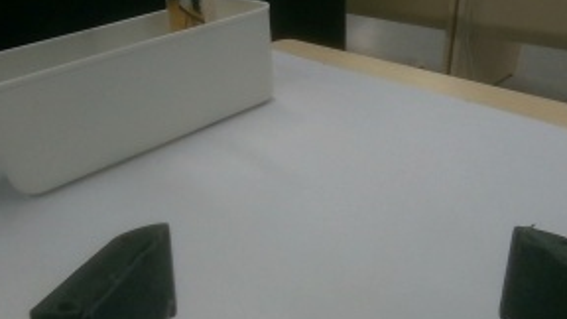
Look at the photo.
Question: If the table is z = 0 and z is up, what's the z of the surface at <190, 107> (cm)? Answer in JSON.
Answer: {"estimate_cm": 2.8}

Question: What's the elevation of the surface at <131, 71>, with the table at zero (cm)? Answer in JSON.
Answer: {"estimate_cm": 7.5}

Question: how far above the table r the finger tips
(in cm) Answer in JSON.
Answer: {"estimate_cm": 11.3}

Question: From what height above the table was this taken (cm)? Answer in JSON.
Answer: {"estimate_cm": 18.9}

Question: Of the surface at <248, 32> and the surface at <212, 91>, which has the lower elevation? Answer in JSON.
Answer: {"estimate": "surface at <212, 91>"}

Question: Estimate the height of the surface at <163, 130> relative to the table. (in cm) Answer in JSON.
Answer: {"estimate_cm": 1.6}

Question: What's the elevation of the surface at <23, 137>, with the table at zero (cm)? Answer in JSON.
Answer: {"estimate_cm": 5.1}

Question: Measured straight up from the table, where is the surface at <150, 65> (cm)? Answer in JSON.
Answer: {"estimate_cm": 7.5}

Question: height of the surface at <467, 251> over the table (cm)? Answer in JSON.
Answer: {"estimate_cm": 0.0}

